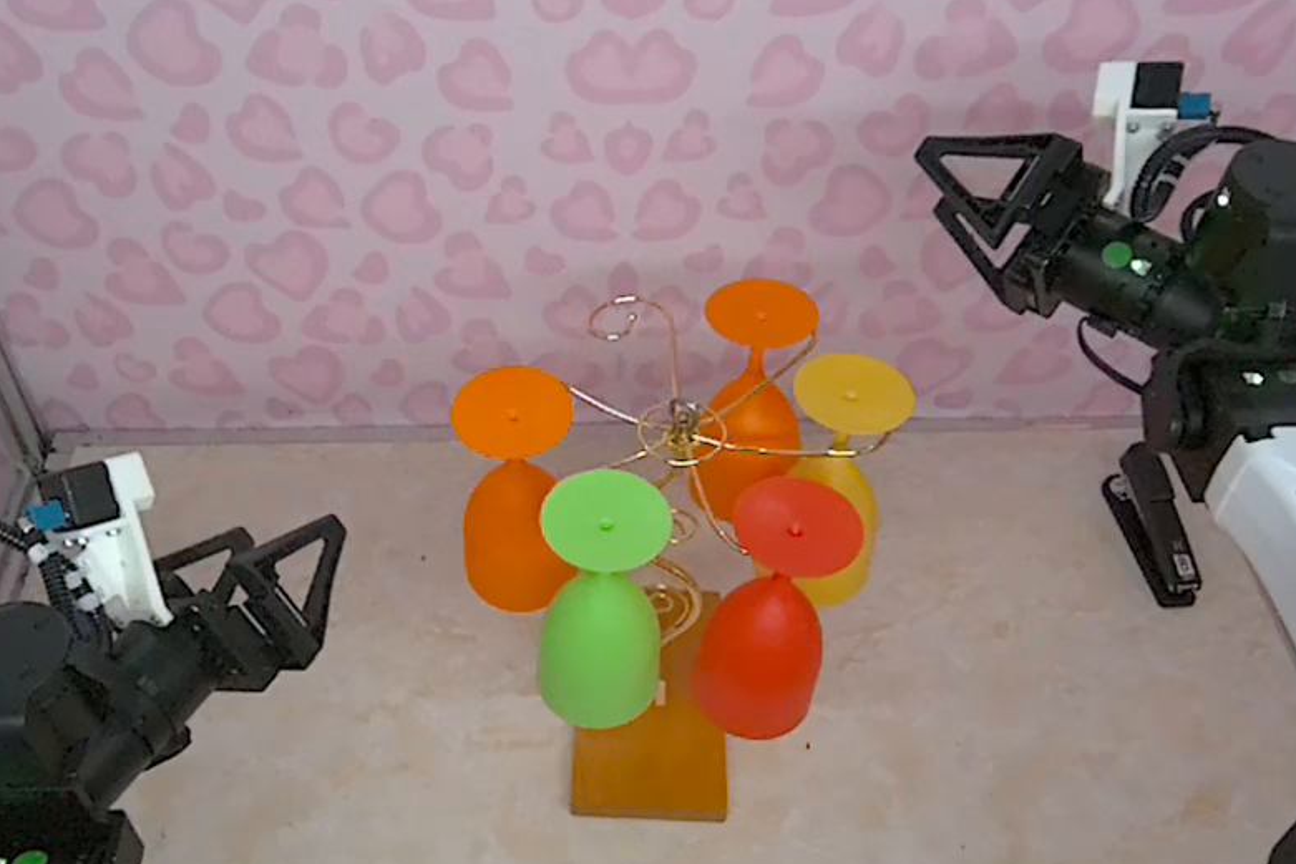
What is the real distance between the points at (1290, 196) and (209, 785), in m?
0.83
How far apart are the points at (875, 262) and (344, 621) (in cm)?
57.5
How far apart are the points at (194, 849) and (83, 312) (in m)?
0.51
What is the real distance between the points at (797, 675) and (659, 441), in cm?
17.4
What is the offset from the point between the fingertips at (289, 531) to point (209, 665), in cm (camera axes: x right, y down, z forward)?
-2.7, 7.2, -7.0
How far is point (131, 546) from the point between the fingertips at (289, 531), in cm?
11.0
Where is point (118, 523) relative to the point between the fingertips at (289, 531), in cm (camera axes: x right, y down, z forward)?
-6.7, -0.4, -9.3
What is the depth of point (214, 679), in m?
0.67
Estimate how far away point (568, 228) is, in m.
1.09
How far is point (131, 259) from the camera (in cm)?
110.7
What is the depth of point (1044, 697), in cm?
104.6
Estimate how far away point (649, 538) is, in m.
0.70
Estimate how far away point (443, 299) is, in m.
1.15
